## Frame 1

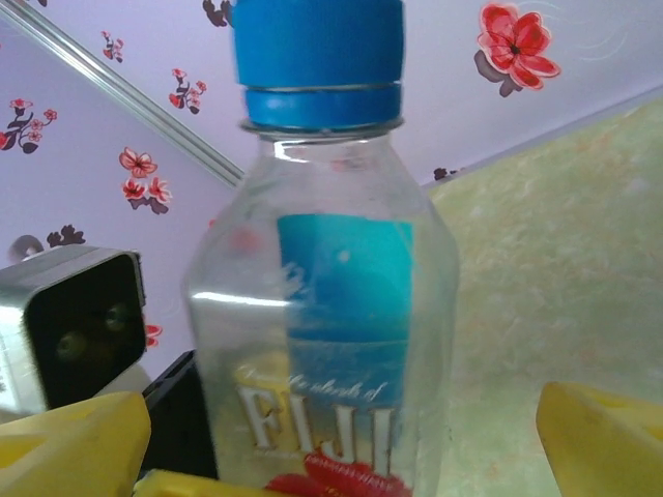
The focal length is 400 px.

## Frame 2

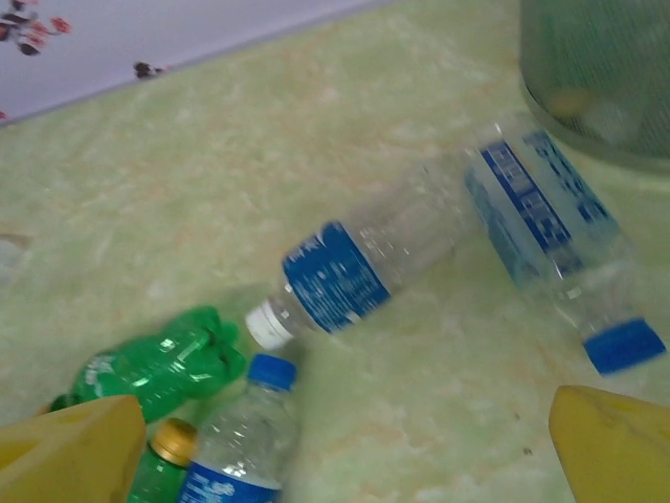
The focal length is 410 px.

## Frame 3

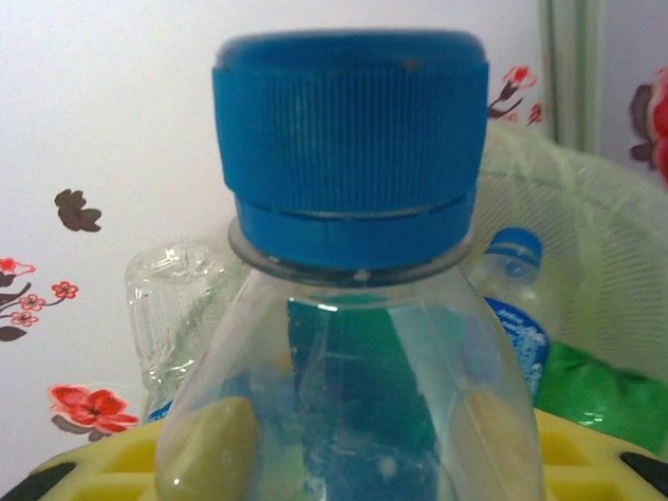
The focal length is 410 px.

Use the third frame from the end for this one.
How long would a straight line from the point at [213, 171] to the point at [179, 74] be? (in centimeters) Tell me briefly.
Roughly 21.8cm.
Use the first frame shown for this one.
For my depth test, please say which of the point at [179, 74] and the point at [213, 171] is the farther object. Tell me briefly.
The point at [213, 171] is further.
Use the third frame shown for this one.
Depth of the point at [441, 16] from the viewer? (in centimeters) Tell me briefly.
Close to 31.4cm.
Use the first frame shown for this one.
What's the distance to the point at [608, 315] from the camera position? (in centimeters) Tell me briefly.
About 32.2cm.
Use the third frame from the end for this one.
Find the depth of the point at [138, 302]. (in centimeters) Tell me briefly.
Maybe 14.7cm.
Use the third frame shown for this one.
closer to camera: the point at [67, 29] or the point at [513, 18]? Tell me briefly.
The point at [67, 29] is closer.
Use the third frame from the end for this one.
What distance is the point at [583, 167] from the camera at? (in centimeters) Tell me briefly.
Roughly 43.2cm.
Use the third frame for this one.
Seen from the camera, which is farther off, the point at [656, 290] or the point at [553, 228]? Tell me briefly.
The point at [553, 228] is more distant.
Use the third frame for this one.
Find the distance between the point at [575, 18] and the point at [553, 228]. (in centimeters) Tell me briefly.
It's about 20.0cm.
